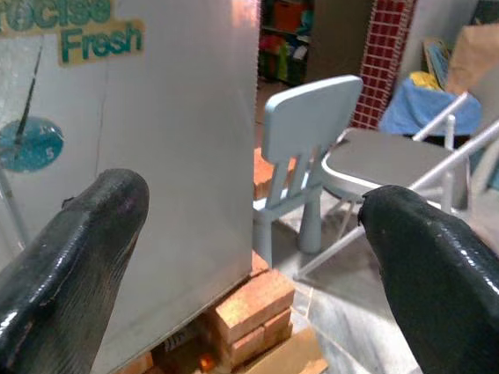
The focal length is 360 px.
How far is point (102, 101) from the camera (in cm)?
43.4
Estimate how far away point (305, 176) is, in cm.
102.8
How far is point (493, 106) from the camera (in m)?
0.78
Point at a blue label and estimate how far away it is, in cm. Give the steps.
Location: (30, 151)
Edges: (25, 124), (35, 170)
Span in the image = sqrt((35 - 25)^2 + (170 - 124)^2) = 47 px
Real span ≈ 5.5 cm
Distance from the camera = focal length * real span / span in the image = 360 * 5.5 / 47 = 42.1 cm
